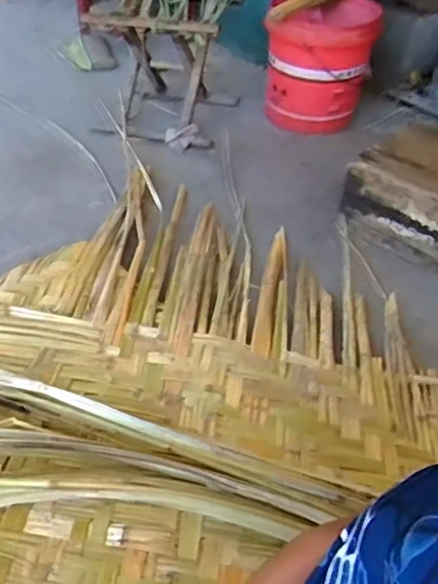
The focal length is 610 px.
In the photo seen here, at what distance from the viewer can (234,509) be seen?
0.681 m

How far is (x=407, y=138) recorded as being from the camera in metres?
1.275

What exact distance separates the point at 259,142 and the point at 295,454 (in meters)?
0.939

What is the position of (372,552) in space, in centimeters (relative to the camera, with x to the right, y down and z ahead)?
(7.7, 13.1, 31.1)

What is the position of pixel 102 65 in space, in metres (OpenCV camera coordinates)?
(-0.381, -0.736, 1.987)

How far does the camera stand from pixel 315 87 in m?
1.547

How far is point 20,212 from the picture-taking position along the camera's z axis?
1.301 m

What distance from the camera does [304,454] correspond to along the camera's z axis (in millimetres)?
821

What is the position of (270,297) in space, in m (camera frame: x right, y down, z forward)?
(0.088, 0.011, 1.067)

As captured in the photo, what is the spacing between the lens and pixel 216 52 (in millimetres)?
2116

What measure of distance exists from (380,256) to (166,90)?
2.919 feet

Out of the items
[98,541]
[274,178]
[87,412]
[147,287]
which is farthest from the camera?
[274,178]

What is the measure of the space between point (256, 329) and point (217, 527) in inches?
14.05

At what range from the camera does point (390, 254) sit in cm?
123.5

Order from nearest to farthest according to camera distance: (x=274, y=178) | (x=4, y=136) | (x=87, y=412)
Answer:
1. (x=87, y=412)
2. (x=274, y=178)
3. (x=4, y=136)

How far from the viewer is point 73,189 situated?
1354 mm

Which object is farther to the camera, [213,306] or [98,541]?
[213,306]

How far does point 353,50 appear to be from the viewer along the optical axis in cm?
152.0

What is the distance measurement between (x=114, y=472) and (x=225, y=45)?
5.551ft

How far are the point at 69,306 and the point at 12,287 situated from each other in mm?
108

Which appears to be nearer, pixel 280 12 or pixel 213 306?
pixel 213 306

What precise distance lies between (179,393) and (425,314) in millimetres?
529

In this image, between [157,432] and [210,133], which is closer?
[157,432]
